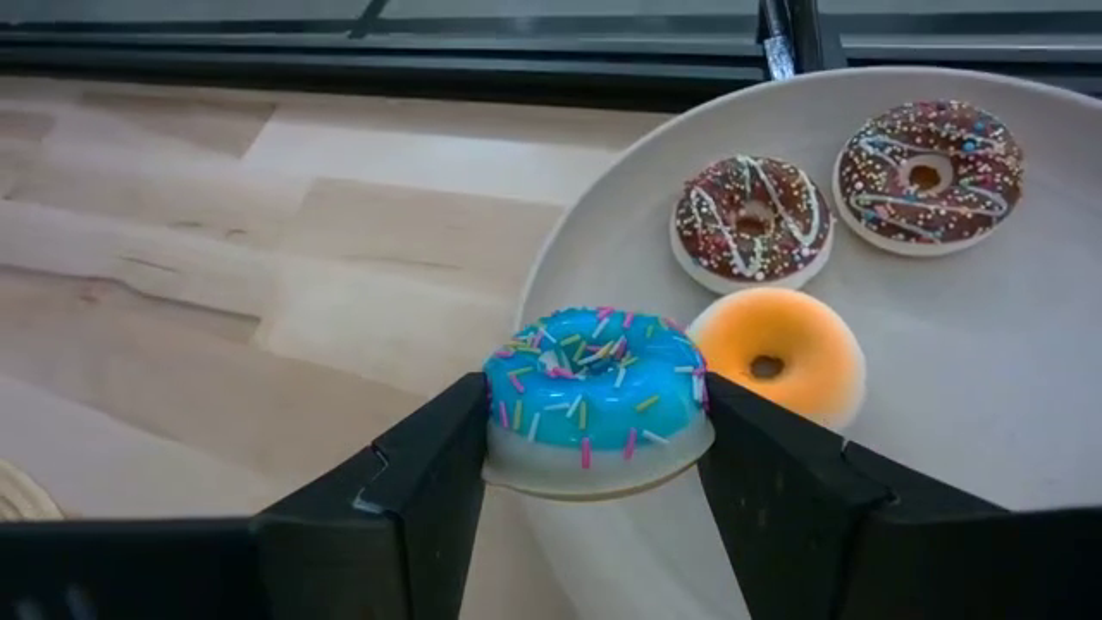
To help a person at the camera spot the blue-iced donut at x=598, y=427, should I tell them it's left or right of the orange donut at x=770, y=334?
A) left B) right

A

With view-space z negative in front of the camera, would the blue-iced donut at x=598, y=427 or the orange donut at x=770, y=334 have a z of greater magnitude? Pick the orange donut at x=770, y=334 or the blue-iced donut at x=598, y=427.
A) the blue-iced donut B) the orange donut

B

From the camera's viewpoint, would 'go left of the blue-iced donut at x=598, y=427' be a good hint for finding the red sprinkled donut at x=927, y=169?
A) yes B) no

B

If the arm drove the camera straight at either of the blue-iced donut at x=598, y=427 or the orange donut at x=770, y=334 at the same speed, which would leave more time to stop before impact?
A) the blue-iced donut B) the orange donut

B

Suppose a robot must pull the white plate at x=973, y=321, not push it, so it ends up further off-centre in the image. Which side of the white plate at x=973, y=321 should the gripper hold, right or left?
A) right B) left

A

